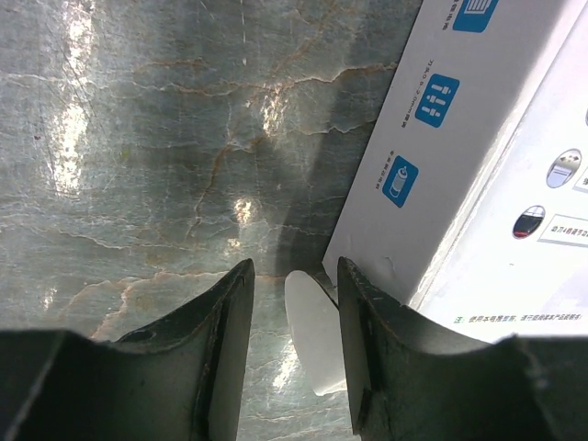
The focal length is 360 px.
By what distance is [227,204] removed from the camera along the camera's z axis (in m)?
0.150

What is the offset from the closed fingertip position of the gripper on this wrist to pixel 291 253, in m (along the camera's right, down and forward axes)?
(-0.002, -0.004, 0.024)

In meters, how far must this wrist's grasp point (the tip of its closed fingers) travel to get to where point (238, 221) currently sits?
0.031

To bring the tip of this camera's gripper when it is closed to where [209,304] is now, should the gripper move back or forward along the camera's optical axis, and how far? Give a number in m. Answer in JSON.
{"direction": "back", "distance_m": 0.053}

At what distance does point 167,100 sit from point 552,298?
176mm

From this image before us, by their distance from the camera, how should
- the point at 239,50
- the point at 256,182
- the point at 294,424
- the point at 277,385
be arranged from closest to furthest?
the point at 239,50
the point at 256,182
the point at 277,385
the point at 294,424

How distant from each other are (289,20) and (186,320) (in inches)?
4.03

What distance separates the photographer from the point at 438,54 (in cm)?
12.0

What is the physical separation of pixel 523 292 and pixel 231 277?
0.118 m

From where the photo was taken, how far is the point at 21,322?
147 millimetres

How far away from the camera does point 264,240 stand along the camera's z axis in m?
0.165

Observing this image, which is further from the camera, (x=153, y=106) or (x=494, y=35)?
(x=153, y=106)

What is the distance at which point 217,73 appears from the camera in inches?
4.86

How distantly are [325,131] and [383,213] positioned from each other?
0.041 m

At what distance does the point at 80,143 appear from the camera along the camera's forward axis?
0.397 feet

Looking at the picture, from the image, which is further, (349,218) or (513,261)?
(349,218)

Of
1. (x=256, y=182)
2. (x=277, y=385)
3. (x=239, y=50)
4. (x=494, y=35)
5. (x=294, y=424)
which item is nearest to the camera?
(x=494, y=35)

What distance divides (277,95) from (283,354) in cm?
14.6

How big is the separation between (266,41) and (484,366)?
0.392 feet

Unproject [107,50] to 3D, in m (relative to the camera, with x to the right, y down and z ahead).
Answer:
(-0.060, -0.053, 0.110)

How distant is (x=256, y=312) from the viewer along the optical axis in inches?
7.34

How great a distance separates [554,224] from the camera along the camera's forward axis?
0.419 feet

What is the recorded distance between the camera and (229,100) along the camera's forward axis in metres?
0.129

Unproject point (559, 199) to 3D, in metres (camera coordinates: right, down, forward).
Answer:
(0.088, -0.008, 0.121)

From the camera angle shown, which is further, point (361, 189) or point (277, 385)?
point (277, 385)

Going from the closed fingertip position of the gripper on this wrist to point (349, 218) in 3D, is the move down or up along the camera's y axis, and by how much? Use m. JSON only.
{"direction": "up", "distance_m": 0.020}

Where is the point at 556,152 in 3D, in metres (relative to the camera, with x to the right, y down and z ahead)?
(0.078, -0.021, 0.108)
